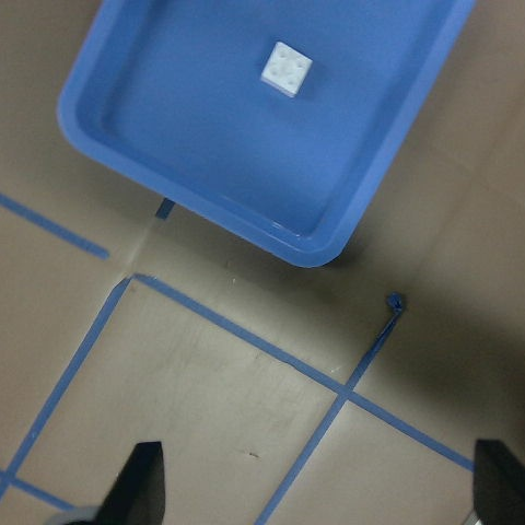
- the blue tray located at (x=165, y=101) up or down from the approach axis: up
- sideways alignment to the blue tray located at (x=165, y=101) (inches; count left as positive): 5
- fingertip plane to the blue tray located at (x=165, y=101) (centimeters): 31
